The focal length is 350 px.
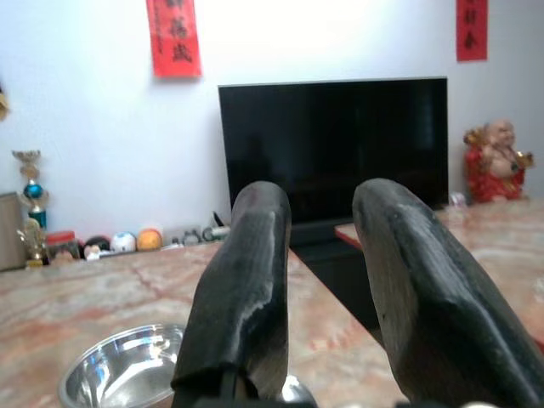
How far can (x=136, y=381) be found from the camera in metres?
0.399

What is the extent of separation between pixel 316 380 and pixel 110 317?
14.97 inches

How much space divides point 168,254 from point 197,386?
0.906 metres

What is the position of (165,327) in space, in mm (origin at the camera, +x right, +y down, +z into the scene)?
(-137, 171, 440)

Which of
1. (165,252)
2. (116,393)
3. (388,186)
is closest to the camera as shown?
(388,186)

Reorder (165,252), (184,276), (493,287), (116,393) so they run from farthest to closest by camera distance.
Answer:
(165,252) → (184,276) → (116,393) → (493,287)

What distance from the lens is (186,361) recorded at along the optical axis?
0.205 feet

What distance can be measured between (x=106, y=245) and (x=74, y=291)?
2.517 ft

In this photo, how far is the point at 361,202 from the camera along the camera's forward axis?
0.093 meters

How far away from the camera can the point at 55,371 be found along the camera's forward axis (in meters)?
0.437

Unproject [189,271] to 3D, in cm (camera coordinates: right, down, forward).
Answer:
(-18.5, 17.1, 77.2)

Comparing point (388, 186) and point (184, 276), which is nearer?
point (388, 186)

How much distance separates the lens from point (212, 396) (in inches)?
2.29

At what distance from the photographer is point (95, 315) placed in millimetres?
590

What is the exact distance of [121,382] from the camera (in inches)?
15.63

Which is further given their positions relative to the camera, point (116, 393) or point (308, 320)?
point (308, 320)

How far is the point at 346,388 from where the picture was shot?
0.364 metres

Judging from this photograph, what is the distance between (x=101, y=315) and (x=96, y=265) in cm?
33.8

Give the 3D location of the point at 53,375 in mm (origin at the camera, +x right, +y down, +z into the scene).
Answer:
(-276, 228, 429)

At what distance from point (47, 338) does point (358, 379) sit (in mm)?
472

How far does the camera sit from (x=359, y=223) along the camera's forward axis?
0.311 feet

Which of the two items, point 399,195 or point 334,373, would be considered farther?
point 334,373
